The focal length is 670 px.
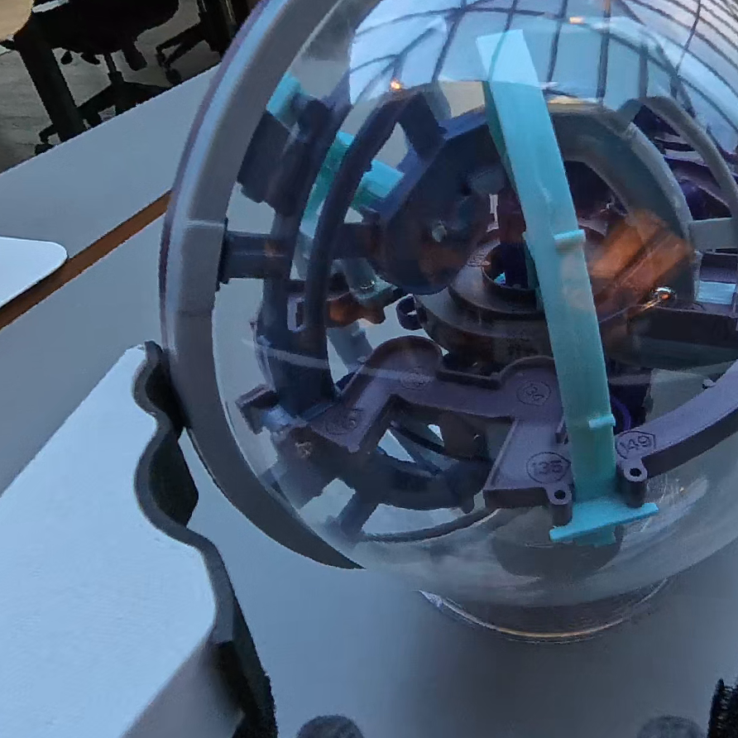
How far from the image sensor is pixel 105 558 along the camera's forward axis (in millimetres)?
87

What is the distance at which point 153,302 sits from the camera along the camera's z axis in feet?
1.327

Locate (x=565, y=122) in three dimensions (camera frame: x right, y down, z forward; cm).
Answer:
(3.2, -3.9, 10.1)

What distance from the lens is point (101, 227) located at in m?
0.496

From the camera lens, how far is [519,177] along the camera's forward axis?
0.323 feet

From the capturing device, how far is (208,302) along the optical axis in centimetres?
11.8

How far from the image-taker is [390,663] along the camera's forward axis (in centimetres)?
20.7

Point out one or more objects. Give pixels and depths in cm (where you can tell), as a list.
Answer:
- maze ball (521, 232): 10.6 cm
- clear round stand (539, 614)

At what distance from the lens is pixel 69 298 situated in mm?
424

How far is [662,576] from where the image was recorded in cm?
12.7
